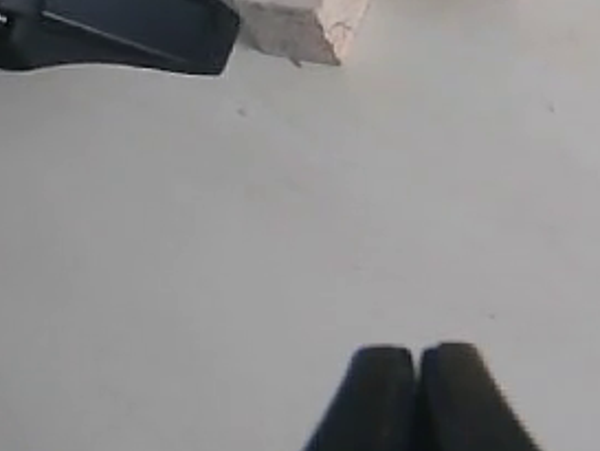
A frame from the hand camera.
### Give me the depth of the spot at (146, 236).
0.445 metres

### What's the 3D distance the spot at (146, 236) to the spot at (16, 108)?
0.100 metres

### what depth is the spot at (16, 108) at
0.497 metres

